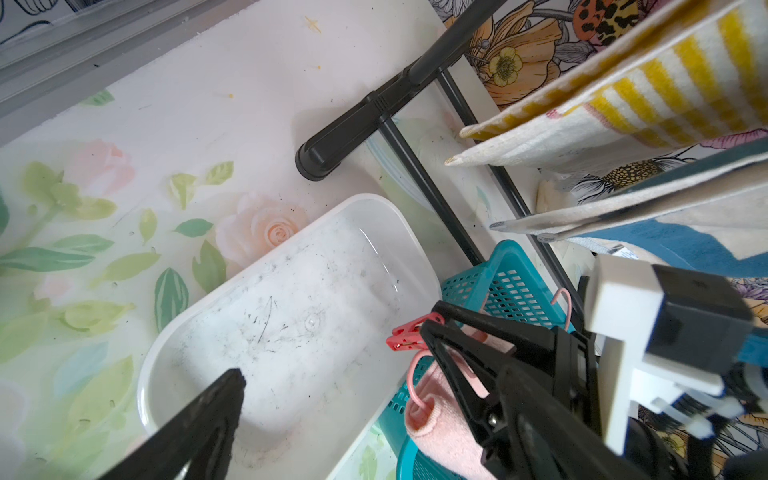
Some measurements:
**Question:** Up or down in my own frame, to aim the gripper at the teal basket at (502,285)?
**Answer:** Down

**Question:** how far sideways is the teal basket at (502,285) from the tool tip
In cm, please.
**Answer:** 16.7 cm right

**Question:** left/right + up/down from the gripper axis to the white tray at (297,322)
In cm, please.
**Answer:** 7.9 cm left, 11.0 cm down

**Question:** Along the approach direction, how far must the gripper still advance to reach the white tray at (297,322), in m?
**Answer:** Approximately 0.141 m

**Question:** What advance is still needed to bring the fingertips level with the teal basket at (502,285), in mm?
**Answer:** Approximately 225 mm

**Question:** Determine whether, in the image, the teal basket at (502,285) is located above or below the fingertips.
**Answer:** Above

